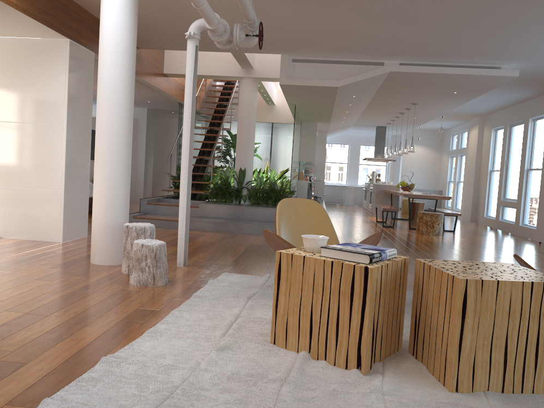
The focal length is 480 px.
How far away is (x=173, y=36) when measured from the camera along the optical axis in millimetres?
6521

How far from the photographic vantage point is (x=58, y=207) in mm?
5443

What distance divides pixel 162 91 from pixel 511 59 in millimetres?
5613

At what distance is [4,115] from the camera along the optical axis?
5441 millimetres

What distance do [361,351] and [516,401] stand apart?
69 centimetres

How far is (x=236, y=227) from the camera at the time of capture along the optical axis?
7276 mm

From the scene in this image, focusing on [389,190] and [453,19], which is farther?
[389,190]

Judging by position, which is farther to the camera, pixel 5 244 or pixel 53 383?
pixel 5 244

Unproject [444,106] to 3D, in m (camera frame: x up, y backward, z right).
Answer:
(2.00, -9.83, 3.52)

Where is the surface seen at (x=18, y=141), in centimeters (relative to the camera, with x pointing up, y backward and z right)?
(70, -544, -287)

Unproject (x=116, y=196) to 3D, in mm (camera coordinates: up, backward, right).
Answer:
(67, -4379, -1414)

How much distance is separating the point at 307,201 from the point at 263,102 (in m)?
8.98

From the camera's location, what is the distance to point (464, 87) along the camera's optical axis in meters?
7.87

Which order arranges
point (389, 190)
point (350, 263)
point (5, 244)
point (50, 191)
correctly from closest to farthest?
point (350, 263) < point (5, 244) < point (50, 191) < point (389, 190)

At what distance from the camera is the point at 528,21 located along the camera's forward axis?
16.8 feet

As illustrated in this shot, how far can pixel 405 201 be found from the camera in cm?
1392

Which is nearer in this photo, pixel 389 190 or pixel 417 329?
pixel 417 329

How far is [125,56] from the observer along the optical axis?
14.2ft

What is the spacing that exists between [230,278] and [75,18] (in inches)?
139

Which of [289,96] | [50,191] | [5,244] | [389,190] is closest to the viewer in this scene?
[5,244]

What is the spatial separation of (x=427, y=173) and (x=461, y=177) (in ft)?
6.80

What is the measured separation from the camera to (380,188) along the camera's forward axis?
1210 centimetres

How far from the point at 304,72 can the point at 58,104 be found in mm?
3548
